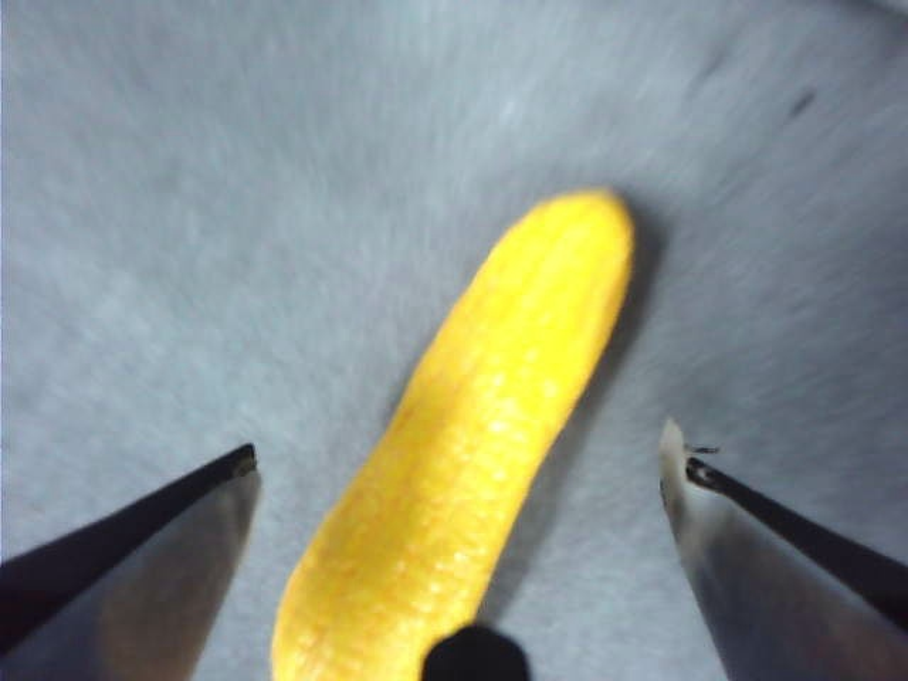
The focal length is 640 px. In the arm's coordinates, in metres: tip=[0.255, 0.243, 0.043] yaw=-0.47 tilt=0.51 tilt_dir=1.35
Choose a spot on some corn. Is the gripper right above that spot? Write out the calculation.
Corn: at (392, 573)
Where the gripper would land: (465, 461)
Offset right in the picture ≈ -0.014 m
Offset up in the picture ≈ -0.023 m
Picture right, in the arm's axes = (cos(yaw), sin(yaw)) = (cos(-0.47), sin(-0.47)) = (0.892, -0.453)
Picture up, in the arm's axes = (-sin(yaw), cos(yaw)) = (0.453, 0.892)
Move = offset right × picture right + offset up × picture up = -0.014 × (0.892, -0.453) + (-0.023) × (0.453, 0.892) = (-0.023, -0.014) m
Goal = tip + move = (0.255, 0.243) + (-0.023, -0.014) = (0.232, 0.229) m
Distance to move = √((-0.023)² + (-0.014)²) = 0.027 m
Lined up (within 0.02 m)? 0.027 ≥ 0.02, so no
